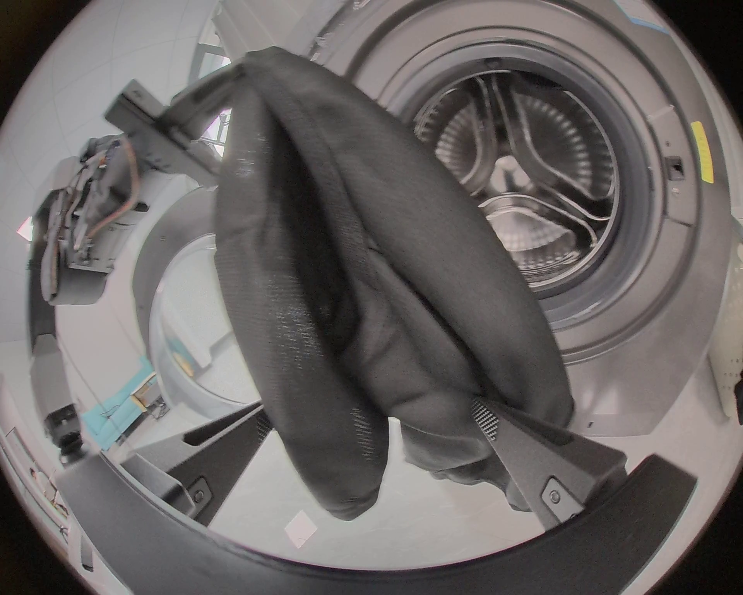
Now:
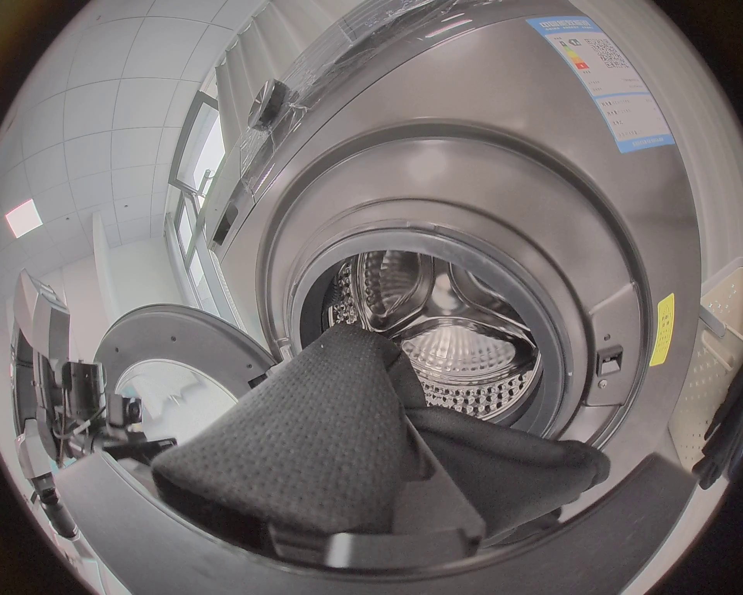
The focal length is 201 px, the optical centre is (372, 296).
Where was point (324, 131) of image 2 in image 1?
out of view
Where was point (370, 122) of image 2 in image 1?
out of view
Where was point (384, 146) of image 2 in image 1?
out of view
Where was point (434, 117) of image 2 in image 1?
out of view
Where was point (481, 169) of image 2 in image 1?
out of view
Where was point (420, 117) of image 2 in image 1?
out of view
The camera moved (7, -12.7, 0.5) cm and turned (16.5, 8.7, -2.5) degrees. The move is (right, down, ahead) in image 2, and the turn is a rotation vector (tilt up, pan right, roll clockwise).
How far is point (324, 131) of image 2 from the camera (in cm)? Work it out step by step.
Same point in image 1: out of view, so can't triangulate
Estimated depth ~ 13.3 cm
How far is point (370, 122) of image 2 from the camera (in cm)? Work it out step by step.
Same point in image 1: out of view, so can't triangulate
Estimated depth ~ 11.6 cm
